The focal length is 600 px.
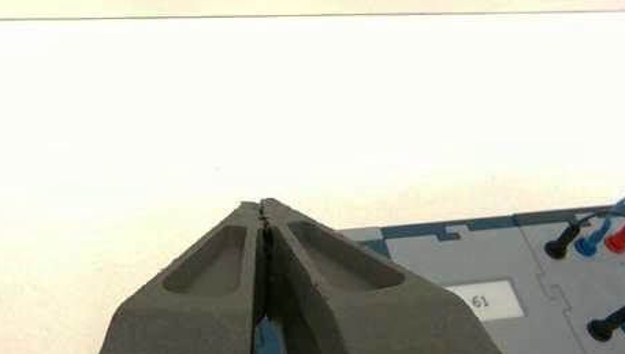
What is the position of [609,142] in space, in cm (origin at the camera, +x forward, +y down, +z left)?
(63.9, -3.6, -29.2)

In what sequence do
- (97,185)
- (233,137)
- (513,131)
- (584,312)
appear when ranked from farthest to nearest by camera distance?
(513,131)
(233,137)
(97,185)
(584,312)

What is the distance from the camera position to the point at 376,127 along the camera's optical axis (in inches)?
23.54

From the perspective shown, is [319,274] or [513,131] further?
[513,131]

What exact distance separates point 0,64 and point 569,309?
1.772ft

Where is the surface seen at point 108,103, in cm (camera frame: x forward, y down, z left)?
(55.8, -7.2, 20.0)

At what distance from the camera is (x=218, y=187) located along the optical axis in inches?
20.62

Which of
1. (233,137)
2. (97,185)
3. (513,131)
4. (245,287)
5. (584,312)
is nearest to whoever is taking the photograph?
(245,287)

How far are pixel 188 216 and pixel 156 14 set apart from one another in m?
0.269

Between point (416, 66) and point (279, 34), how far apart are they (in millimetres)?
153

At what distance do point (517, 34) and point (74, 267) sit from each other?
558 mm

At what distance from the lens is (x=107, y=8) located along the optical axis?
0.623 metres

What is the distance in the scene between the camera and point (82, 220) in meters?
0.479

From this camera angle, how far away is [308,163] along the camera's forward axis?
1.826 ft

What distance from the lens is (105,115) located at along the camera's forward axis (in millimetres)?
548

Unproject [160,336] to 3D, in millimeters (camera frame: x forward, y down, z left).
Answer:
(76, 21, 20)

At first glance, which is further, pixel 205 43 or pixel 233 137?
pixel 205 43

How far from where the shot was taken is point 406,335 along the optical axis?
7.9cm

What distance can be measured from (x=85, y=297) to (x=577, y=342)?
0.336 meters

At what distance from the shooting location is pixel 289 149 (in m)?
0.563

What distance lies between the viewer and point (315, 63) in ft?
2.097

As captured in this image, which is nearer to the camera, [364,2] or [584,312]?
[584,312]

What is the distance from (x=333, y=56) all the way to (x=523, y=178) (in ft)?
0.737
